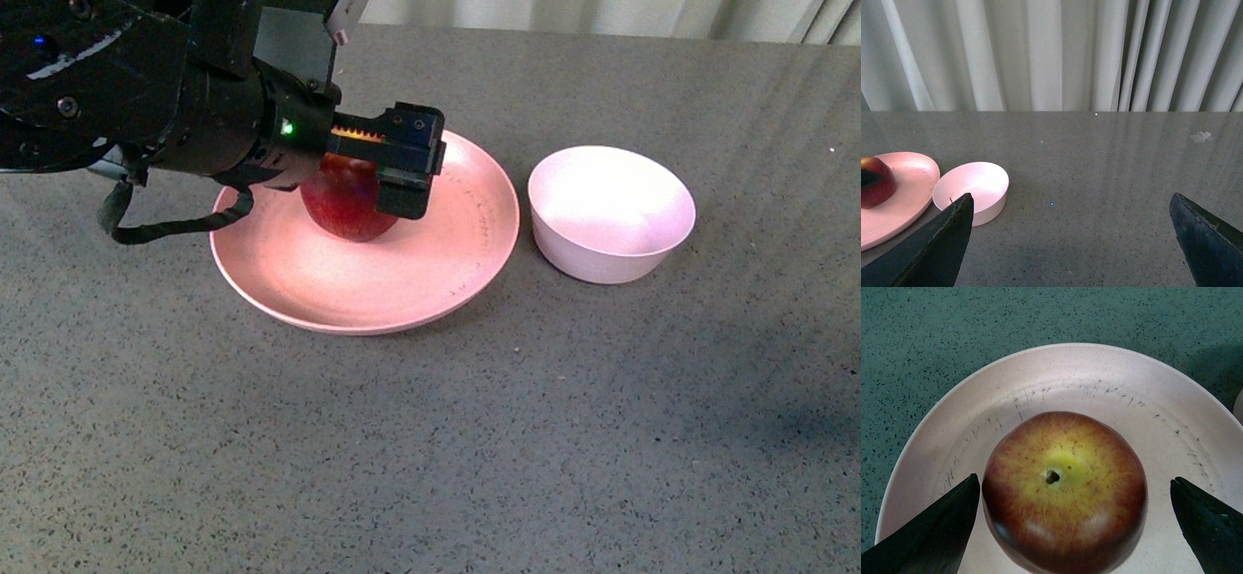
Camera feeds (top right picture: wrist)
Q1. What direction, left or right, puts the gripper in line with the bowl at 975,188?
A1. In the photo, the bowl at 975,188 is found to the left of the gripper.

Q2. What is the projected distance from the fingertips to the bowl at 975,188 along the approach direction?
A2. The approach-axis offset between the TCP and the bowl at 975,188 is 0.259 m.

